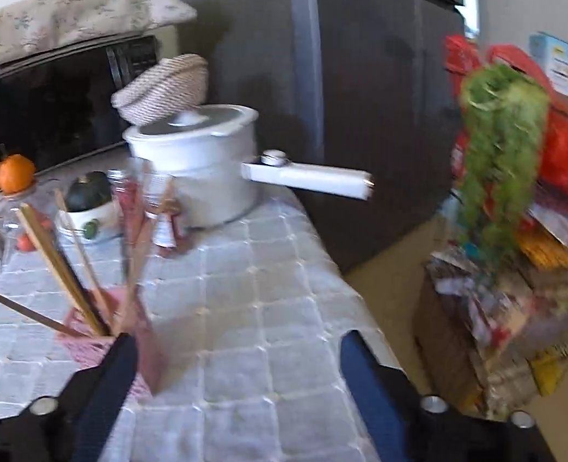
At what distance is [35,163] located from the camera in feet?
1.902

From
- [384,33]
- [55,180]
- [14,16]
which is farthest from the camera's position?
[384,33]

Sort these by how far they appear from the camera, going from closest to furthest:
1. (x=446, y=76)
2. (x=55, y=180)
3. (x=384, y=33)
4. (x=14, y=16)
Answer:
(x=14, y=16) → (x=55, y=180) → (x=384, y=33) → (x=446, y=76)

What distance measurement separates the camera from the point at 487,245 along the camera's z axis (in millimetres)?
353

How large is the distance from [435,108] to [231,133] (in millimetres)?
773

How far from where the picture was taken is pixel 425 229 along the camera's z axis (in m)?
1.176

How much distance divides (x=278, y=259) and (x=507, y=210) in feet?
1.096

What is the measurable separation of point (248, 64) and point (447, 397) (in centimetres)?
84.2

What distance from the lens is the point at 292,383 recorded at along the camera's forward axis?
327 mm

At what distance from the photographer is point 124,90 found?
506mm

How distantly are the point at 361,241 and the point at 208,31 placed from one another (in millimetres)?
727

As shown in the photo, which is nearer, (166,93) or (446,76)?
(166,93)

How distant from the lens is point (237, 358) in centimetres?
35.8

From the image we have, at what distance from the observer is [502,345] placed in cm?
38.1

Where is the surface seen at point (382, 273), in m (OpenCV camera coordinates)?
(0.298, 0.123, 0.972)

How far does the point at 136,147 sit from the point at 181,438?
0.455 m

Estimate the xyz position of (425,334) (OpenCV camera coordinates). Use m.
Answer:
(0.315, 0.217, 0.666)

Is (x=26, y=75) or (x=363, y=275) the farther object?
(x=363, y=275)

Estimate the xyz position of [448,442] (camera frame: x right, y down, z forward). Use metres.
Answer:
(0.039, 0.046, 0.059)

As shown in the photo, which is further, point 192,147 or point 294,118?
point 294,118

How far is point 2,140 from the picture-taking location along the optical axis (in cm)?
50.6

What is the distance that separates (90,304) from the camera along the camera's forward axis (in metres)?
0.298

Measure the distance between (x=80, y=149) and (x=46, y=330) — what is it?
444 mm
